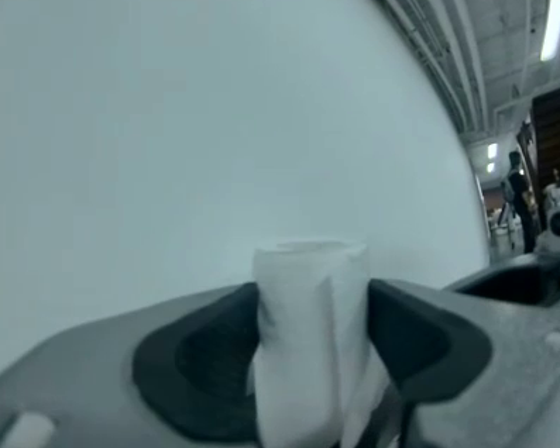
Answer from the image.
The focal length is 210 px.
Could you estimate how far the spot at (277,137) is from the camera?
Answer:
17 cm.
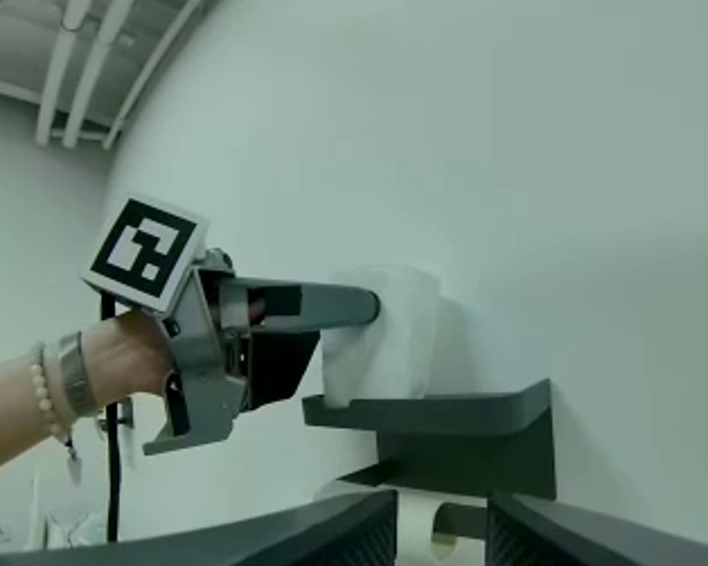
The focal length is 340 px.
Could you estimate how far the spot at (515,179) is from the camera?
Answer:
23 cm.
